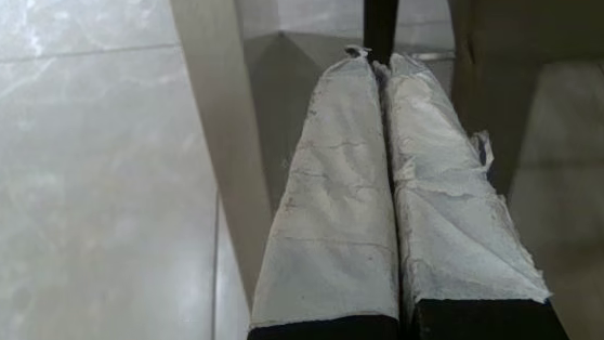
how far away is the spot at pixel <191, 288> from the camera in this shot
~34.6 inches.
how far away is the spot at pixel <147, 234> from the spot at pixel <122, 157>
~5.8 inches.
Tell me how far into the scene the spot at pixel <601, 121> sits, measured from the camera.
~40.0 inches.
Which of the spot at pixel <499, 114> and the spot at pixel <74, 200> is at the front, depth-wise?
The spot at pixel <499, 114>.
Given the spot at pixel <134, 38> and the spot at pixel <147, 234>, return the one farther from the camera.
The spot at pixel <134, 38>.
What is the direct line distance between the spot at pixel <601, 121> and the spot at pixel <74, 200>?
~29.8 inches.
